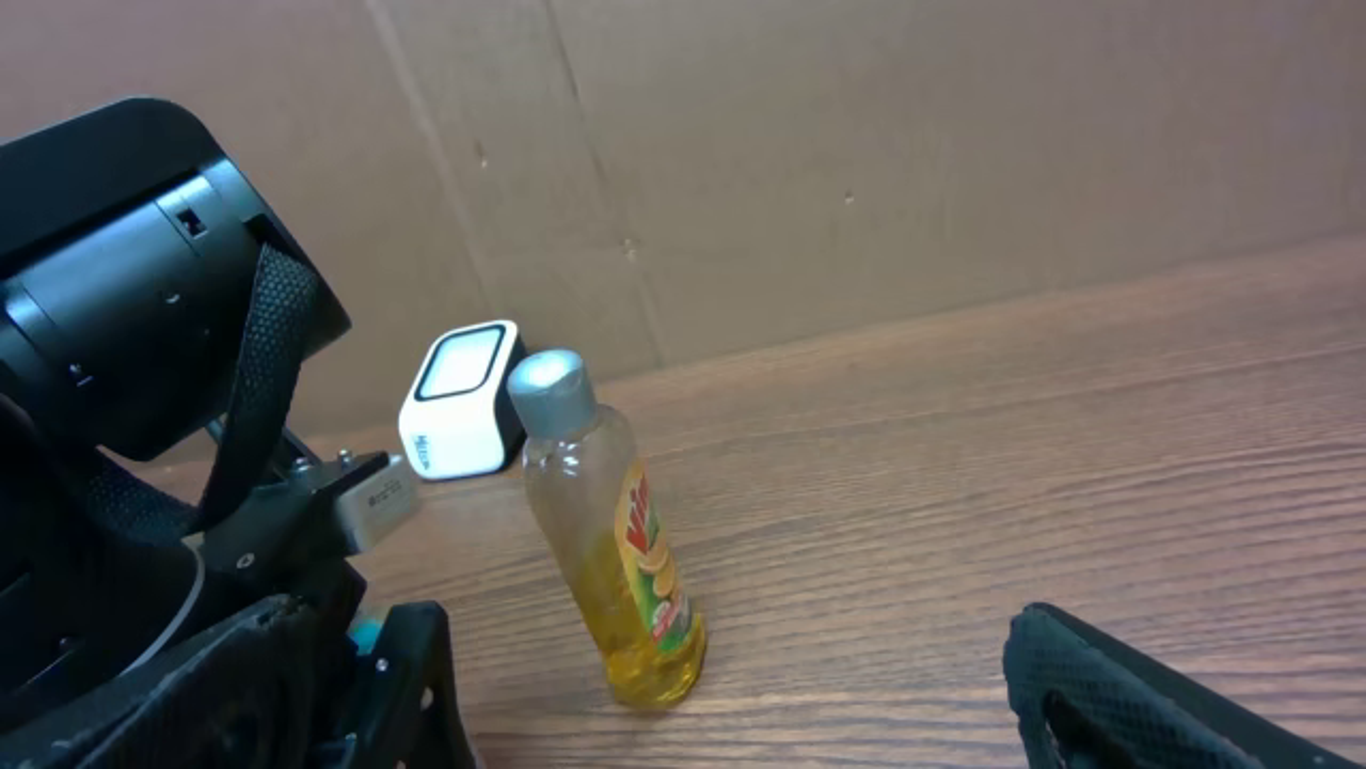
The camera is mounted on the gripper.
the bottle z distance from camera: 10.8 inches
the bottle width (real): 1.8 inches
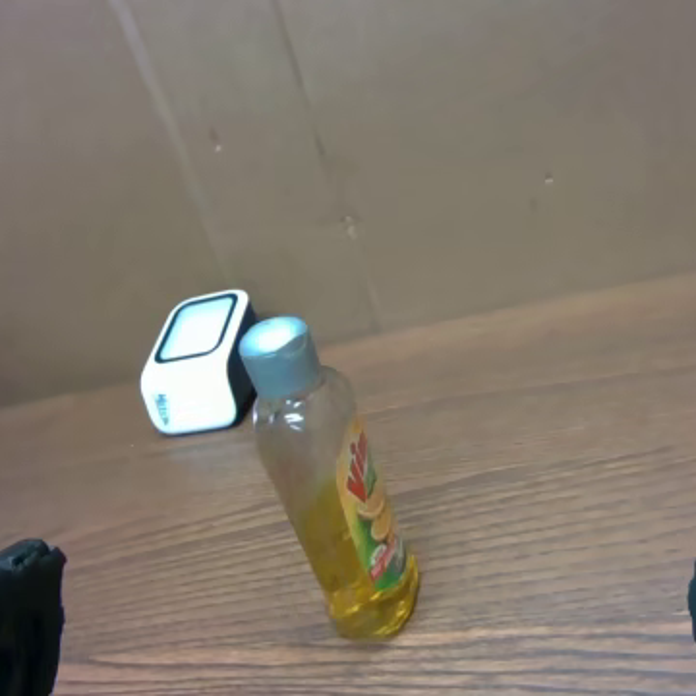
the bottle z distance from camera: 10.9 inches
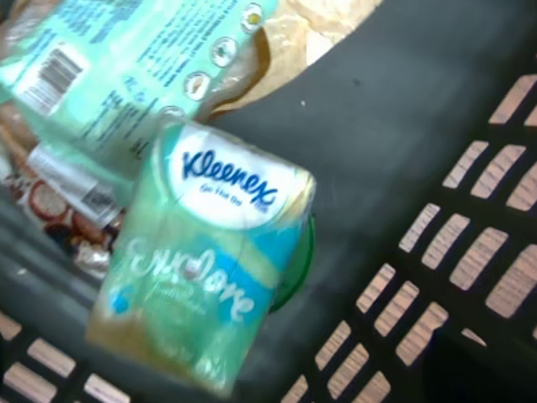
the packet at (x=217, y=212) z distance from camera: 5.1 inches
